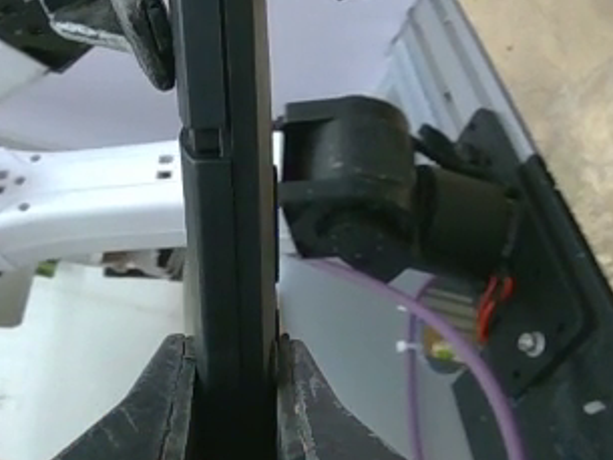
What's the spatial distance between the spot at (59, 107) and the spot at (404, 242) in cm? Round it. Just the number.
44
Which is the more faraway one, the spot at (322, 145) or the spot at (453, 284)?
spot at (453, 284)
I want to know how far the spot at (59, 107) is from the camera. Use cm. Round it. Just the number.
74
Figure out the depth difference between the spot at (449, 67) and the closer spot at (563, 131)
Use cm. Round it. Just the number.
15
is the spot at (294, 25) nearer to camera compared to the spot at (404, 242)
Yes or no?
no
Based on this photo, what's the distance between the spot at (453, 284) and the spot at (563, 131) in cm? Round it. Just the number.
11
